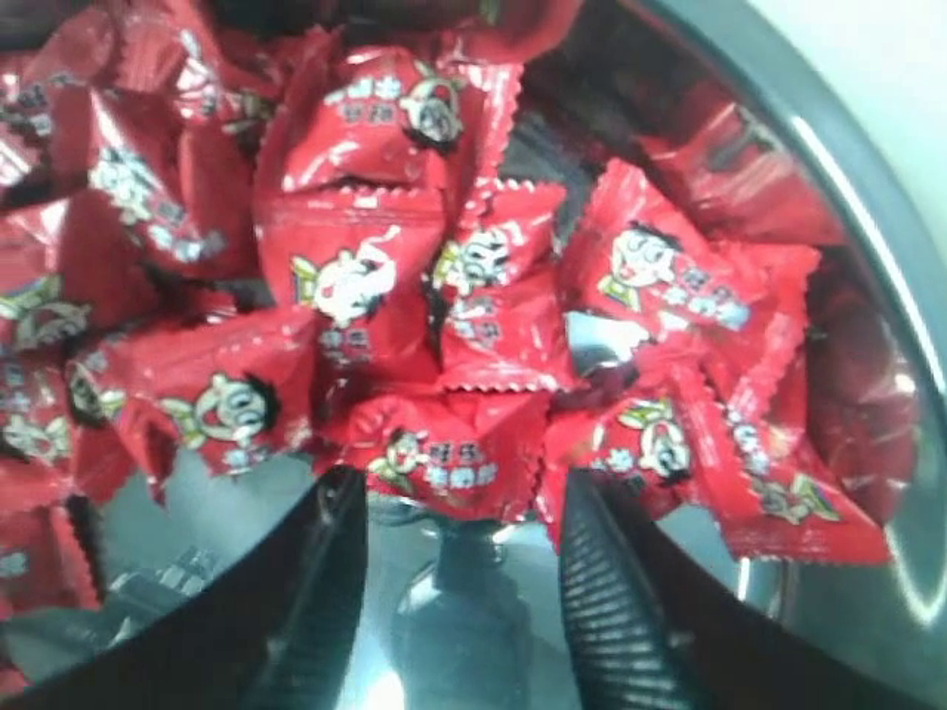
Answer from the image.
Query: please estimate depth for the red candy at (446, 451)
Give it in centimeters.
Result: 11.8cm from the camera.
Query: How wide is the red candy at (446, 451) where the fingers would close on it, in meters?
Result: Close to 0.019m.
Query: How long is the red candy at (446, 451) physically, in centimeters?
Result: around 3.4cm
